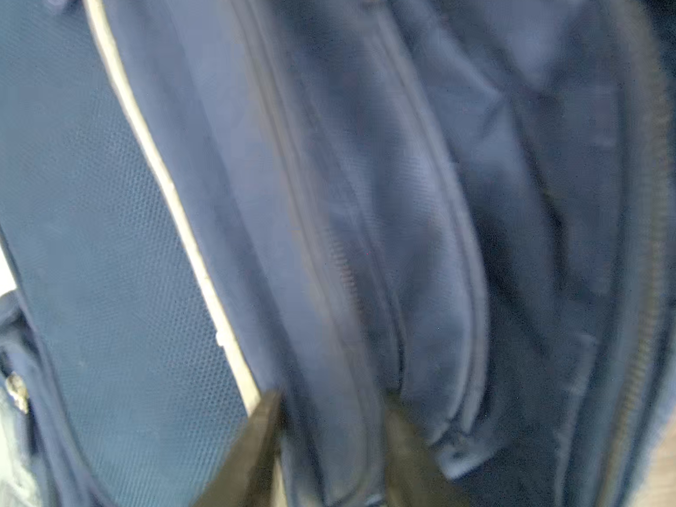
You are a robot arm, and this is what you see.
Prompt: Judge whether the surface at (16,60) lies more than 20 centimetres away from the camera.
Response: no

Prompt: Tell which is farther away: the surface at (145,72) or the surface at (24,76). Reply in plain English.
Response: The surface at (24,76) is the farther one.

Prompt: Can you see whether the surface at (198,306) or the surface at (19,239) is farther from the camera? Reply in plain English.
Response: The surface at (19,239) is deeper.

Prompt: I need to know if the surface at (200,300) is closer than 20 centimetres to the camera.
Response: yes

